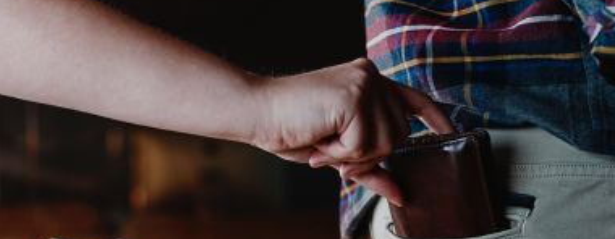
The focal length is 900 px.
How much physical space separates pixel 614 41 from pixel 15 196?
213 inches

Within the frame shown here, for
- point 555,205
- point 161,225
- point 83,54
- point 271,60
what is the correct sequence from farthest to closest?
point 271,60
point 161,225
point 555,205
point 83,54

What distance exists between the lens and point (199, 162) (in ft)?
19.9

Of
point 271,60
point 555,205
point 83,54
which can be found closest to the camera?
point 83,54

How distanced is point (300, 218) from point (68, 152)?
1573 mm

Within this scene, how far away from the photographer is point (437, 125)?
68cm

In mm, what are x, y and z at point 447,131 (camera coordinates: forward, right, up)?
(691, 105, -9)

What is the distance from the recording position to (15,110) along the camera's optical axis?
5.60m

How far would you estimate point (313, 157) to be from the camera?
2.06ft

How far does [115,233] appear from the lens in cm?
473

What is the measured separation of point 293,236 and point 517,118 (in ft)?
15.1

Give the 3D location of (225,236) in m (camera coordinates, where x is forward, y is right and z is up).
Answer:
(4.99, -0.46, -0.65)

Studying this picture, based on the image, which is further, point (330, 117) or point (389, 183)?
point (389, 183)

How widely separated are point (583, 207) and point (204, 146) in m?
5.48

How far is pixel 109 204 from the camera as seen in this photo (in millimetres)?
5760

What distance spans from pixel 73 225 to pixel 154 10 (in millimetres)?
2247

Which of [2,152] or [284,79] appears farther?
[2,152]

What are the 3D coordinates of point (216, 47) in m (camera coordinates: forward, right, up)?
(6.46, -0.66, 0.52)

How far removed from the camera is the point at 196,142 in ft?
20.0

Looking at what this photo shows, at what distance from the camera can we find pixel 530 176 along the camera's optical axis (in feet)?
2.28

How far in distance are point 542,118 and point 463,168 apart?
69mm

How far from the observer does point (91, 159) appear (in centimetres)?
581

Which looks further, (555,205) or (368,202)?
(368,202)
